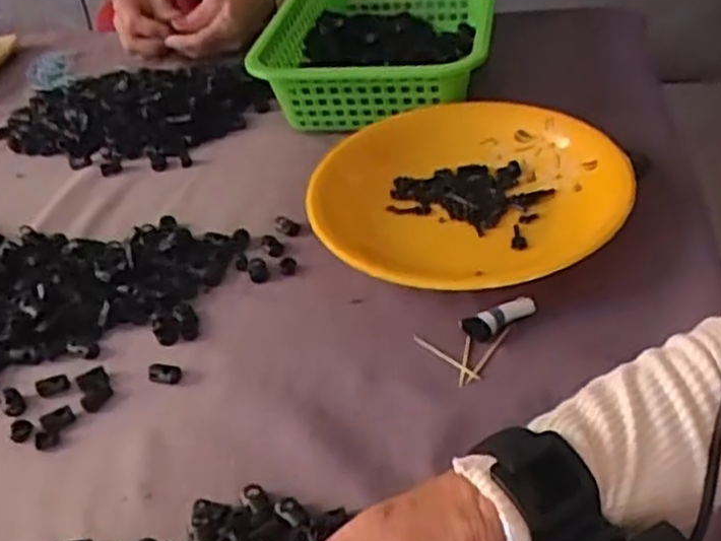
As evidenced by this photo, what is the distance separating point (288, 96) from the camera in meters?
0.72

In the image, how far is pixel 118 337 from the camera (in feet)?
1.86

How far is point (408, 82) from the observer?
0.69 meters

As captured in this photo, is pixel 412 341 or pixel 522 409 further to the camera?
pixel 412 341

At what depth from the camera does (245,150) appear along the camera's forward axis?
2.474 ft

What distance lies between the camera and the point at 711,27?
1.63m

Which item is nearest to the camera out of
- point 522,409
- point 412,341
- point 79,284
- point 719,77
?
point 522,409

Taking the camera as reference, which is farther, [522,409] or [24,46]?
[24,46]

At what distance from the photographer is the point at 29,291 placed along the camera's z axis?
0.60 meters

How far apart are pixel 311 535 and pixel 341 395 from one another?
0.355 ft

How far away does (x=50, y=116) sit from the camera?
2.700 ft

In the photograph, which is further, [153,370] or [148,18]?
[148,18]

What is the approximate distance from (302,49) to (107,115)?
20.9 centimetres

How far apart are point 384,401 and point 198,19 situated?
0.58m

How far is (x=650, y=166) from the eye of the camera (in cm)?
65.1

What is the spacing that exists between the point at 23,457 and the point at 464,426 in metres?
0.27

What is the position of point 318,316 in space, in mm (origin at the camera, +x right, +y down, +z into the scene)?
(-30, 33, 558)

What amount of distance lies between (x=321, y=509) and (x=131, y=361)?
7.38 inches

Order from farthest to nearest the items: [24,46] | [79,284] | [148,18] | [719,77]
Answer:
[719,77]
[24,46]
[148,18]
[79,284]

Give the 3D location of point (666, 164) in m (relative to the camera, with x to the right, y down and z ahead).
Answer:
(0.269, -0.093, 0.666)

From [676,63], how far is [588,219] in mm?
1252

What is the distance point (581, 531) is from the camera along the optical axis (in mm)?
318

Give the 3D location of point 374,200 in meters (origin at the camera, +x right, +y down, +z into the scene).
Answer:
(0.012, -0.058, 0.639)
